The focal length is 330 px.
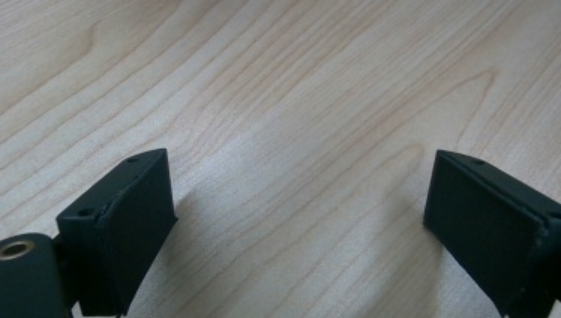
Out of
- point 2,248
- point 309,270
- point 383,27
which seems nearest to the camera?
point 2,248

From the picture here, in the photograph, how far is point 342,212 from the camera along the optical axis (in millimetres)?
104

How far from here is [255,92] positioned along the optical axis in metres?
0.12

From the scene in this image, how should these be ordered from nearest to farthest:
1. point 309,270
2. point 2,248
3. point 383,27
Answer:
point 2,248 → point 309,270 → point 383,27

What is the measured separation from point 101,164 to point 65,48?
2.35 inches

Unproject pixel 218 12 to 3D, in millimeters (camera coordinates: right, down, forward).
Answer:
(-28, -65, 144)

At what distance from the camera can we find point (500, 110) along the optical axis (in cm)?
12.3

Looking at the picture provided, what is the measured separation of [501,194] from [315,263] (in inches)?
2.04

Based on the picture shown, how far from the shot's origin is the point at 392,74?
13.0 centimetres

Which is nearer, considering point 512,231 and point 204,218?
point 512,231

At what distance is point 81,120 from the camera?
11.7 centimetres

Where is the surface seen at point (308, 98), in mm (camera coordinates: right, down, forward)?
(10, -23, 124)

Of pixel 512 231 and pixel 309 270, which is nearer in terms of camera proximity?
pixel 512 231

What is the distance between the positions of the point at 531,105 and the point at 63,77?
18.1cm

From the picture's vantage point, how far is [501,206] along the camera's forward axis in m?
0.07

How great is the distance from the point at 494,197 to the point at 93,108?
12.8cm

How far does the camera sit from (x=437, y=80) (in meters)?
0.13

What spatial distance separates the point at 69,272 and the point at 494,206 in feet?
0.28

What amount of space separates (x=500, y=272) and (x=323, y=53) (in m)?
0.10

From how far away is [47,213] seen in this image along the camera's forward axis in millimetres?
102

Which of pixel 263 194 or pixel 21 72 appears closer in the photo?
pixel 263 194

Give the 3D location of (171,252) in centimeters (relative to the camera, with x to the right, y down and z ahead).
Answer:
(-3.3, 2.8, 9.7)

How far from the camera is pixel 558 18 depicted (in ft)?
0.48
